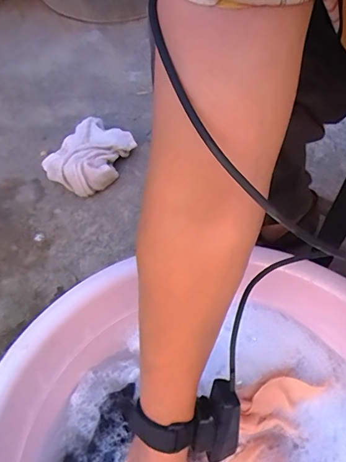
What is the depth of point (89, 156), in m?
0.81
